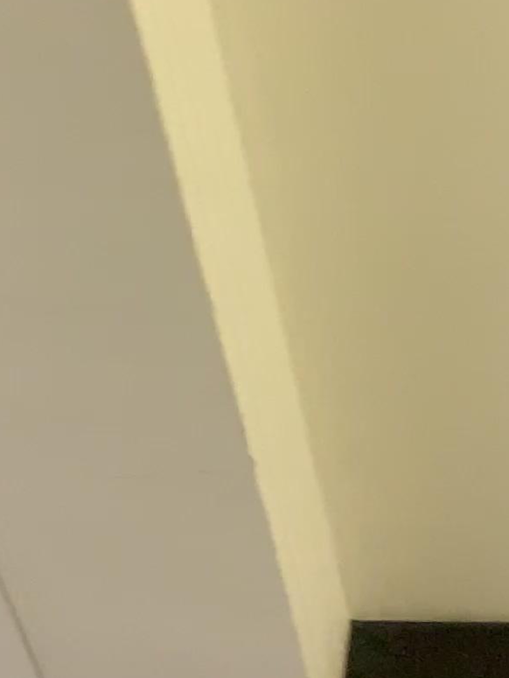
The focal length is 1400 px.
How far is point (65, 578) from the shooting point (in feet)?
4.63

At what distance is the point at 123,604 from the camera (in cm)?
143

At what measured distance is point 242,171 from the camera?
4.13 feet

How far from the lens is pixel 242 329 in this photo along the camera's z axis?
126cm

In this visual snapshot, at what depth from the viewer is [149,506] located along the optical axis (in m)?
1.32

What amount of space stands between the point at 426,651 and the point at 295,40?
0.79m

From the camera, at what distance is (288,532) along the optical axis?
142 cm

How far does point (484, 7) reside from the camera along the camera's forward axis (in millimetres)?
1120

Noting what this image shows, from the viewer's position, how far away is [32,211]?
3.59ft

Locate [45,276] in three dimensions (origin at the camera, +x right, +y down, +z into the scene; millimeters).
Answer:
(-170, -51, 1140)

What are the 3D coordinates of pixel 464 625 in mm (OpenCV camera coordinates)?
(242, 325, 1659)

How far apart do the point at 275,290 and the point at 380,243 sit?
0.12 metres

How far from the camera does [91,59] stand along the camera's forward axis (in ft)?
3.24

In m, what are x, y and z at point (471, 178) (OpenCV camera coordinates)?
(0.19, -0.14, 1.24)
